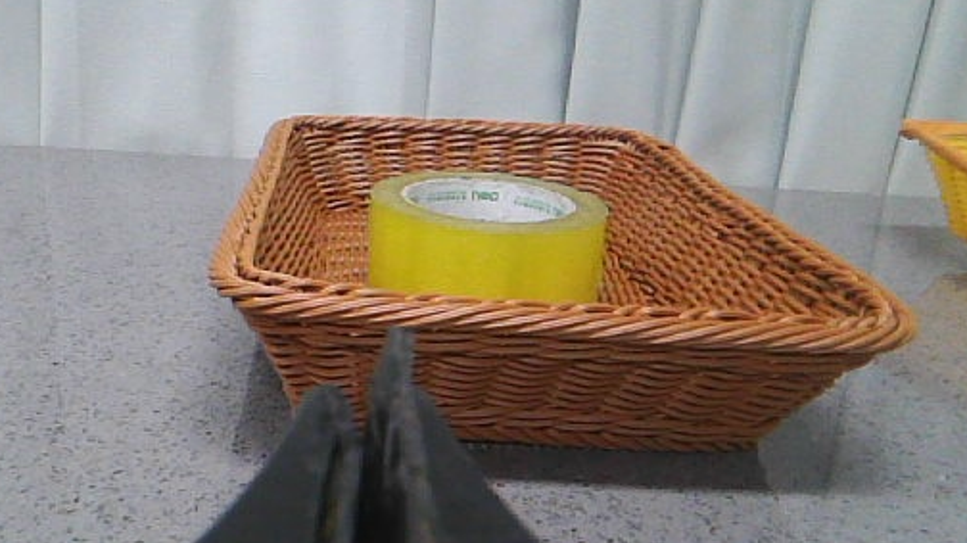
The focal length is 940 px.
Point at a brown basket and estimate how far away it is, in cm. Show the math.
Pixel: (566, 371)
Edges: (212, 265), (900, 302)
Size in the image = sqrt((900 - 212)^2 + (302 - 265)^2) = 689 px
Physical size: about 23.7 cm
Depth = focal length * physical size / size in the image = 940 * 23.7 / 689 = 32.3 cm
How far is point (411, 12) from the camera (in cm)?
75.0
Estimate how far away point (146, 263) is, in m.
0.52
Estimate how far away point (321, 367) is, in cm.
31.8
